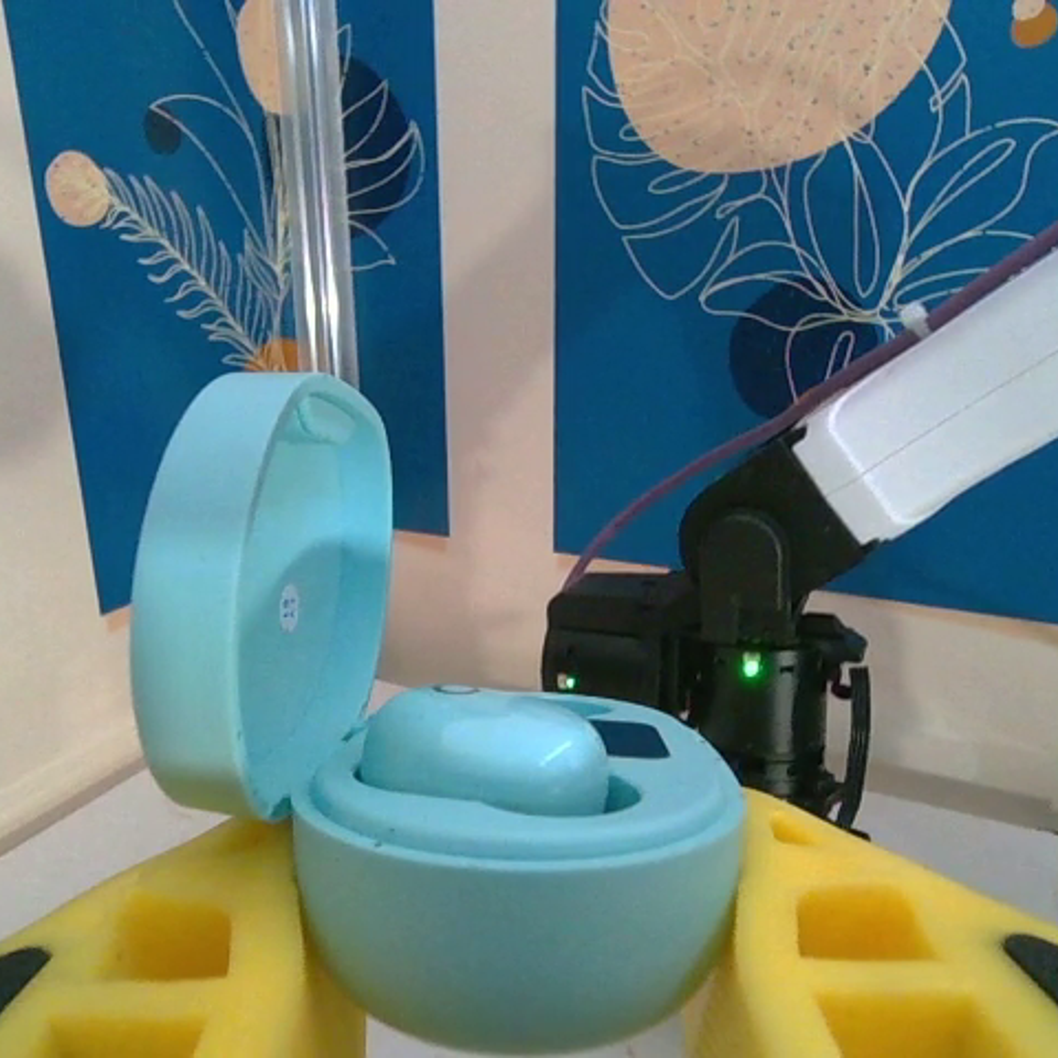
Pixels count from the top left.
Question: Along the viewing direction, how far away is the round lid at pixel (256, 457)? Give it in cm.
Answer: 8 cm.

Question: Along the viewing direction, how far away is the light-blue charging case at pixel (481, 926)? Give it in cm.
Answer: 7 cm.

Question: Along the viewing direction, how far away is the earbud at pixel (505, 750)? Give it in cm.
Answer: 8 cm.

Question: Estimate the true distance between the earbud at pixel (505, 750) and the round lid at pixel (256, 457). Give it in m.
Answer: 0.04 m.

